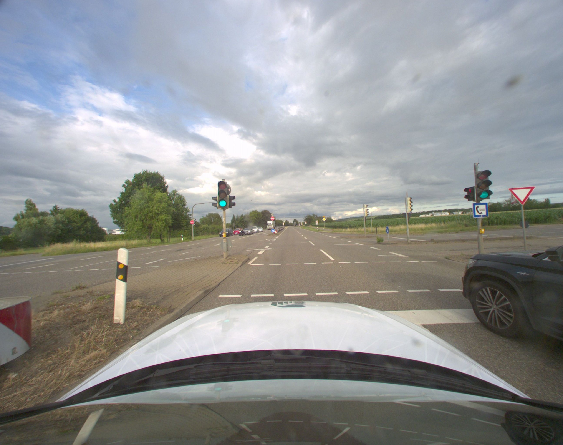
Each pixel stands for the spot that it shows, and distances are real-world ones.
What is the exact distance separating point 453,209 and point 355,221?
55.3 m

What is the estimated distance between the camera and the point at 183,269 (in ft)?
24.8

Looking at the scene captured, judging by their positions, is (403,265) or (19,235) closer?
(403,265)

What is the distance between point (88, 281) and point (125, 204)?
32.6 meters

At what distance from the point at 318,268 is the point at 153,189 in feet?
118

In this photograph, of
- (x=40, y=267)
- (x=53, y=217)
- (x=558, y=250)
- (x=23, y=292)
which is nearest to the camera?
(x=558, y=250)

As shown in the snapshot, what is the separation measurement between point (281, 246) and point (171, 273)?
9293 millimetres

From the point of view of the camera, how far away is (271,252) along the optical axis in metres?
12.1

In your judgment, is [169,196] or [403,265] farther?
[169,196]

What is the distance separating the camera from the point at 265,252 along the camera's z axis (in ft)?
39.2

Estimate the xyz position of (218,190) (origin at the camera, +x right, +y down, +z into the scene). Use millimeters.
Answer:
(-2876, -1294, 9082)

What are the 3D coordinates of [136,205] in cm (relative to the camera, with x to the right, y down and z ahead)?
(-2024, -211, 2861)

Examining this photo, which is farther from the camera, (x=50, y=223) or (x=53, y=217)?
(x=53, y=217)

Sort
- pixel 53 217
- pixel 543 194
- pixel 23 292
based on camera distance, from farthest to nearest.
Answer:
pixel 53 217 → pixel 543 194 → pixel 23 292

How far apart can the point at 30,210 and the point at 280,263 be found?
9915 centimetres

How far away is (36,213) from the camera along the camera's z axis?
6696 centimetres

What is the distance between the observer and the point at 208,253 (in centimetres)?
1266

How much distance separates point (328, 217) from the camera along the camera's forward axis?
44116mm

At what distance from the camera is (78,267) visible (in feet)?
34.1

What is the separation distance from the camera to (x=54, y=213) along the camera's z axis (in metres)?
75.9

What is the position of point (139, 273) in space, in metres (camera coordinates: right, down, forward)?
(-5.25, 1.84, 7.59)

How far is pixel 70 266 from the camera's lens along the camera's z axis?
11114 millimetres

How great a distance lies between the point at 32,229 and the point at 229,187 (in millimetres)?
89389
